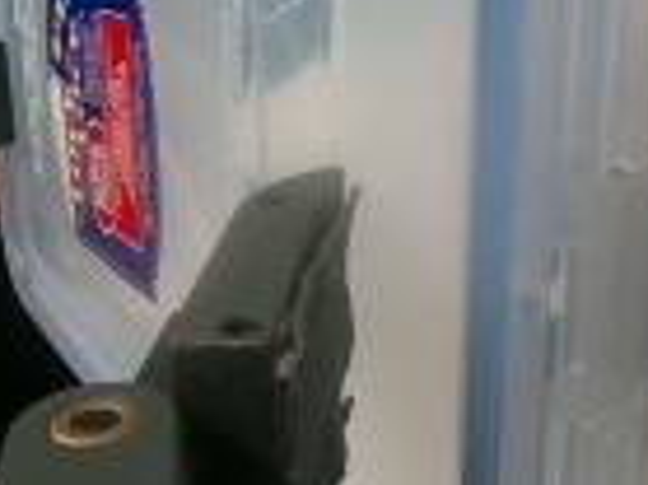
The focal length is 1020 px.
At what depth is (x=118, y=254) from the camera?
0.666 ft

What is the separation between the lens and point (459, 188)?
89 millimetres

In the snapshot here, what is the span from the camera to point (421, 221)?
9.4 cm

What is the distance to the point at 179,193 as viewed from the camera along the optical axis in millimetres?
175

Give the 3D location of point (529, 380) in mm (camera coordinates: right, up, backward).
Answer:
(18, -12, -89)

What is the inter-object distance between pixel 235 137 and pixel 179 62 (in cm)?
2.7

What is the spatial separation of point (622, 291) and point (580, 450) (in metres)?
0.02

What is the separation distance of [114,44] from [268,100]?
68 millimetres

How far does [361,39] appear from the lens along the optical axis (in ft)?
0.33

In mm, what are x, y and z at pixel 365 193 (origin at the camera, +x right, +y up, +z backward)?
(5, 5, -104)

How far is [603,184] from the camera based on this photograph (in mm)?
87

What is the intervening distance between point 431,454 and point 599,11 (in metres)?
0.04

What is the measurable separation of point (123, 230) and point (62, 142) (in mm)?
32

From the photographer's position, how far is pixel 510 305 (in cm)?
8.6

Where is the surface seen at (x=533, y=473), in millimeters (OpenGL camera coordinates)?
(19, -21, -92)

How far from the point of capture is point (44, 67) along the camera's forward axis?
8.78 inches

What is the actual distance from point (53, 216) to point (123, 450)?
0.17 metres

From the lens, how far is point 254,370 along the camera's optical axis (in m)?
0.07
